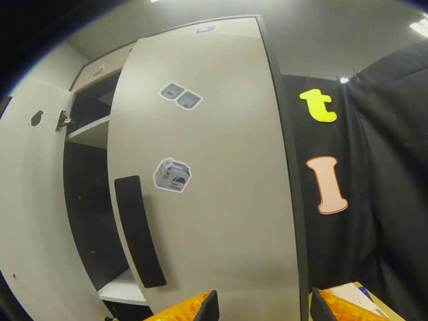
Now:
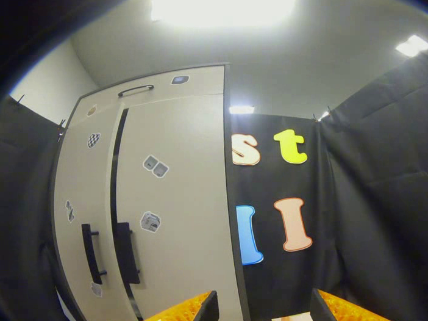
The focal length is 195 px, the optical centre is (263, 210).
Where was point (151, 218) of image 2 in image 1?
[174, 169]
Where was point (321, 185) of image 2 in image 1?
[352, 145]
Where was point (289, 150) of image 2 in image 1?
[317, 108]
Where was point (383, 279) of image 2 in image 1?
[422, 247]
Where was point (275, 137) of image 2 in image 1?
[301, 95]
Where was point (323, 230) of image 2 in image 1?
[357, 193]
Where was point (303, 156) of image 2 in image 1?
[333, 115]
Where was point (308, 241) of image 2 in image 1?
[344, 204]
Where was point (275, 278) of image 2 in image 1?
[310, 245]
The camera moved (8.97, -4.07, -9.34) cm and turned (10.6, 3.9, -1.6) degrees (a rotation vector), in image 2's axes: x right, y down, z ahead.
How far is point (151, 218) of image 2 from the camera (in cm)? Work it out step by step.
In image 1: (174, 169)
Lens distortion: too large to triangulate
Depth by eye ≈ 34.7 cm
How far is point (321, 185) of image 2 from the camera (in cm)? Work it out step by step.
In image 1: (352, 145)
Lens distortion: too large to triangulate
Depth by eye ≈ 113.5 cm
